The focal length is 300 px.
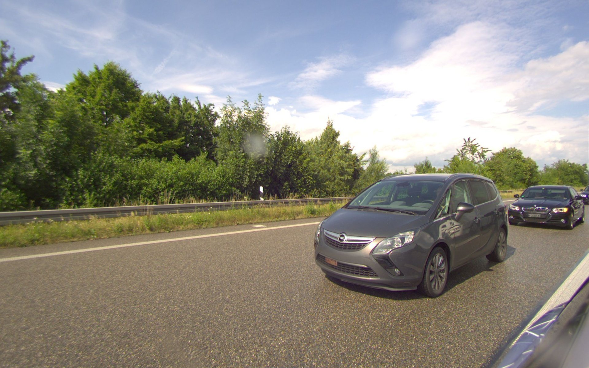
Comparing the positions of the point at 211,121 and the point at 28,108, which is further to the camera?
the point at 211,121

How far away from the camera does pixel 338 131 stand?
2514cm

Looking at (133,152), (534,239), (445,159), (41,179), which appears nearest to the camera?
(534,239)

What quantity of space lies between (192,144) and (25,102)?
10.0m

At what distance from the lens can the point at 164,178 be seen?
1232cm

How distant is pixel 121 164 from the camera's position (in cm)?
1174

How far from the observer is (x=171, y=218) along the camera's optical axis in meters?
9.82

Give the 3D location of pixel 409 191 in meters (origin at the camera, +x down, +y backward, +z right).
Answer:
(0.22, -6.23, 2.43)

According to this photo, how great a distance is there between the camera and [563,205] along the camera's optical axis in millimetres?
9797

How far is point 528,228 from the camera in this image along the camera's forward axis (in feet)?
31.8

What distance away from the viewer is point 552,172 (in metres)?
66.4

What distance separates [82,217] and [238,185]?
7348mm

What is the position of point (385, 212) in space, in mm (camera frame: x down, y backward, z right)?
(440, -4273, 1327)

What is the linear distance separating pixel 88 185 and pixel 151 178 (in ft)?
7.20

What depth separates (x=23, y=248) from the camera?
6.87 meters

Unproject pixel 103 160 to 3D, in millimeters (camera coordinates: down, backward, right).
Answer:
(-749, -11627, -7156)

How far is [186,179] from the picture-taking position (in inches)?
528

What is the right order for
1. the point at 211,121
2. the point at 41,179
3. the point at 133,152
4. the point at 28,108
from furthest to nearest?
the point at 211,121, the point at 133,152, the point at 28,108, the point at 41,179

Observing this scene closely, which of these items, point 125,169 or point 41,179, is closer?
point 41,179

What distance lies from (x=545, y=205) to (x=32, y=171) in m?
16.7

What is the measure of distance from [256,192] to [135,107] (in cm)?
860

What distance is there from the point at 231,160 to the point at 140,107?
666cm

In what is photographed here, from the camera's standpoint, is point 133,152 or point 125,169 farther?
point 133,152
